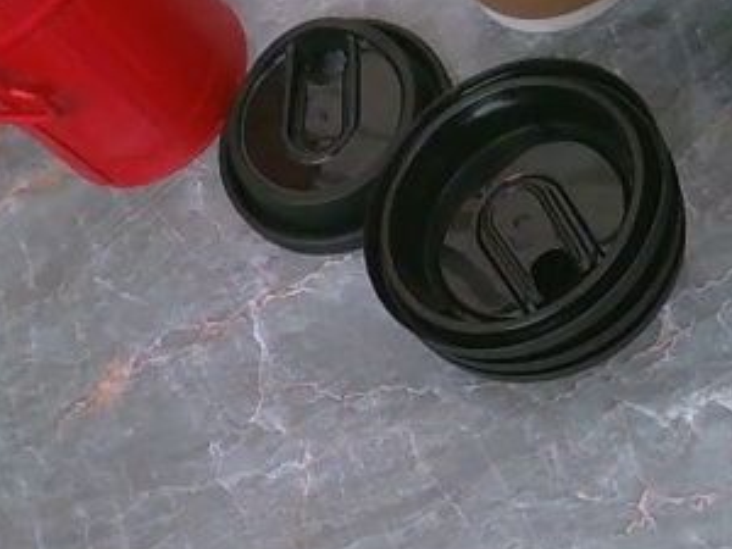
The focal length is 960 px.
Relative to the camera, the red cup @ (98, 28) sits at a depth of 12.0in.
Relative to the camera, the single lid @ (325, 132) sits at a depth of 13.4in.
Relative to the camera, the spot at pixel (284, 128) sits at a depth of 13.5in.
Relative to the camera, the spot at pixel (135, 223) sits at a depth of 14.7in.
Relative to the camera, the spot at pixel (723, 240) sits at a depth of 11.8in.
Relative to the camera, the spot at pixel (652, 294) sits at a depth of 10.4in.
